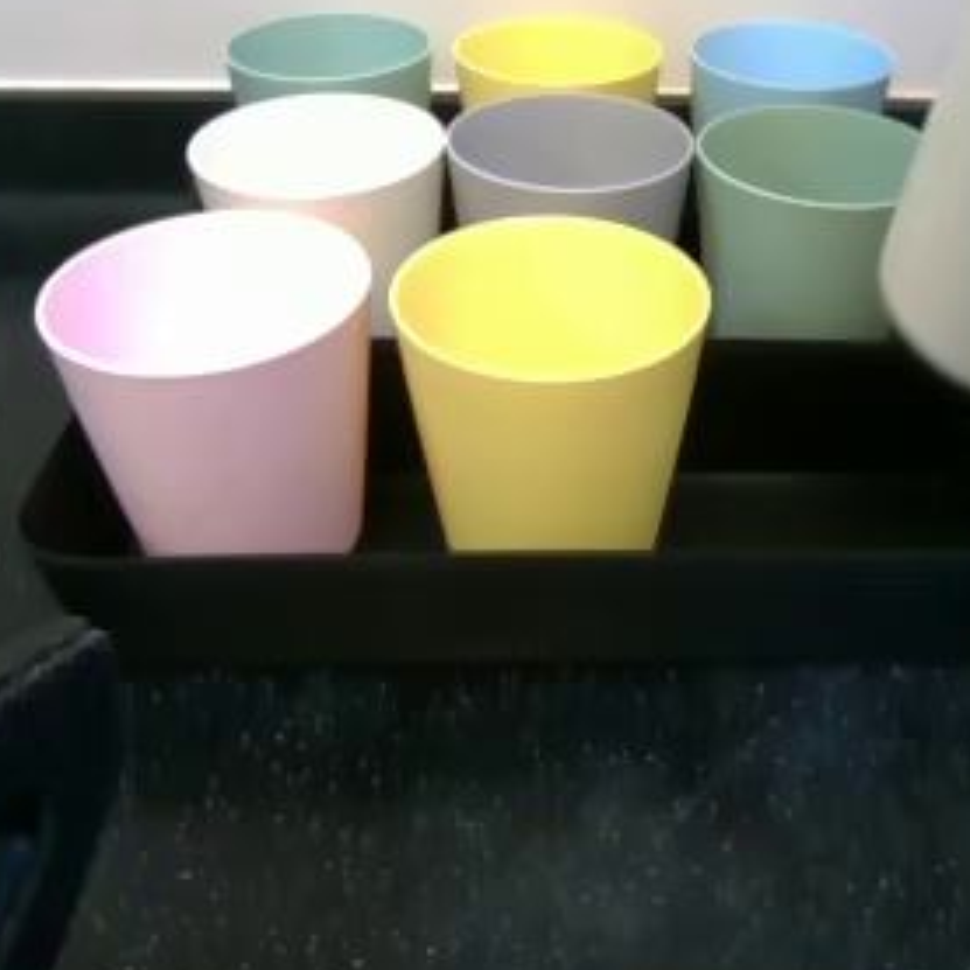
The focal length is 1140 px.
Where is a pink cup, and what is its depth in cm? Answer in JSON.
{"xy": [197, 320], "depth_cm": 29.3}
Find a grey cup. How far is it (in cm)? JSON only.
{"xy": [558, 152], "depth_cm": 37.6}
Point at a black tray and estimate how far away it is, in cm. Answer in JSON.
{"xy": [884, 516], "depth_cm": 32.8}
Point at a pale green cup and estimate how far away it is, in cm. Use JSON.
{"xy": [807, 166], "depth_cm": 36.7}
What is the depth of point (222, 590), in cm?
26.4
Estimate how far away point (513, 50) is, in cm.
42.9
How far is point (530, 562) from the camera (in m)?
0.257
